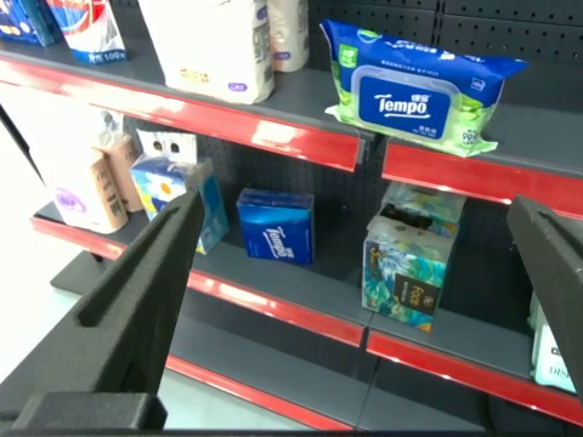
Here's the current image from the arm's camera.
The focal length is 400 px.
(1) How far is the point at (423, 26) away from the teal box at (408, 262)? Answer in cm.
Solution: That's roughly 38.6 centimetres.
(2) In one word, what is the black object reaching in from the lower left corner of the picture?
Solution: Gripper
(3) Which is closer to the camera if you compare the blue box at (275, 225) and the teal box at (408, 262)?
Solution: The teal box sits closer.
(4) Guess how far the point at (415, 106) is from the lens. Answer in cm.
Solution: I'd say 39.8 centimetres.
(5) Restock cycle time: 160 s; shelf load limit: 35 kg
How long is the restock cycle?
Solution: 160 s
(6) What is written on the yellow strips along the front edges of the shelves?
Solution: The strips are red, with no visible writing.
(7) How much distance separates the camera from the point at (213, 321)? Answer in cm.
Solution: It's roughly 134.3 centimetres from the lens.
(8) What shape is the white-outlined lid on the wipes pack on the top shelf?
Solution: It is a rectangle with rounded corners.
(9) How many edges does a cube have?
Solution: A cube has 12 edges.
